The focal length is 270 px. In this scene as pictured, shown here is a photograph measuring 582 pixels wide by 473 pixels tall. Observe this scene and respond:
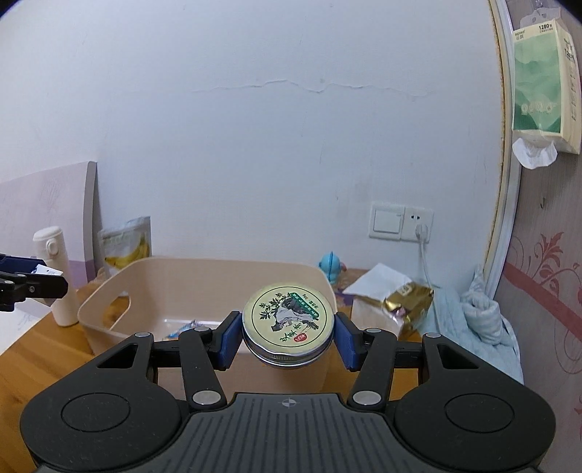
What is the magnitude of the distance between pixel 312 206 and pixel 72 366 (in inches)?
23.75

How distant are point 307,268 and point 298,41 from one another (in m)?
0.547

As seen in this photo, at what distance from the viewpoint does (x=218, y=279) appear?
41.4 centimetres

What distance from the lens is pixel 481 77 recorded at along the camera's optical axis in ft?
1.582

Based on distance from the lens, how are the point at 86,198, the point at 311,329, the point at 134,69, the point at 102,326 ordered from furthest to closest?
the point at 86,198
the point at 134,69
the point at 102,326
the point at 311,329

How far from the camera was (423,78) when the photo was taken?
51.2 cm

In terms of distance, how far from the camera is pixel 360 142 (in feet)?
1.934

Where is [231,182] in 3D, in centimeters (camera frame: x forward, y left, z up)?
(64.1, 14.2, 18.0)

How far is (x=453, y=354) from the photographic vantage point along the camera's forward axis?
75 millimetres

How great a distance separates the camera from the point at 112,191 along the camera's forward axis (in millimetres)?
659

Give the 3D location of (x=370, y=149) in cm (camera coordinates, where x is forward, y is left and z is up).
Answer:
(59.3, -19.6, 25.5)

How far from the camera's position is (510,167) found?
54.1cm

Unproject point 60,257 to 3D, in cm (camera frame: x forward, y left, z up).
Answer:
(34.2, 39.1, -0.1)

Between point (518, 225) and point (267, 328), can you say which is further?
point (518, 225)

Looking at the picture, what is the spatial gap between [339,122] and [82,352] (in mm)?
698

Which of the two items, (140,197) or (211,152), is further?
(140,197)

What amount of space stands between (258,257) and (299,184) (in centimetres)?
21.6

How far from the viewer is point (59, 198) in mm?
606

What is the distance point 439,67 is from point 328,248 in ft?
1.904

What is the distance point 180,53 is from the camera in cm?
51.9

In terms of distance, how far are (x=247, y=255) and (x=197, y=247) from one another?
14.0 centimetres

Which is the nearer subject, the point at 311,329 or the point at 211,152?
the point at 311,329

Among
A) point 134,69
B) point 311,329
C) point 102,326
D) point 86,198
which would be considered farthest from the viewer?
point 86,198
